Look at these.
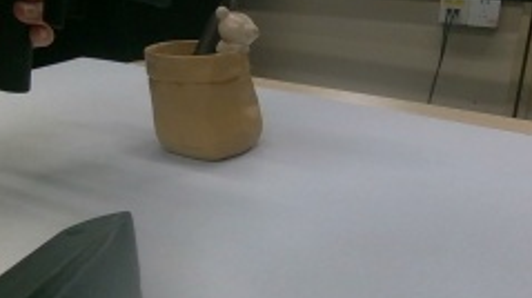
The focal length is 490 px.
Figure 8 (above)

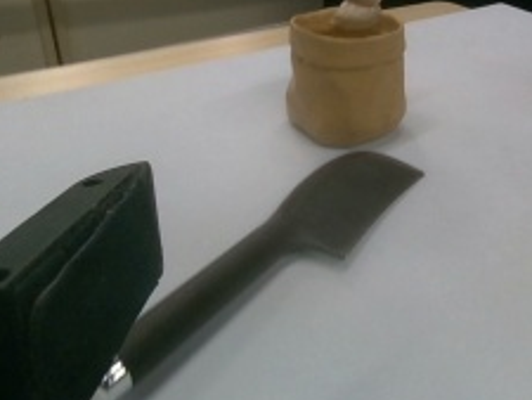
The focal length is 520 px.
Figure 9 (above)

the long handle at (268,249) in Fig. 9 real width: 1.8 cm
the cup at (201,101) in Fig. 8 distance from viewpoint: 34.6 cm
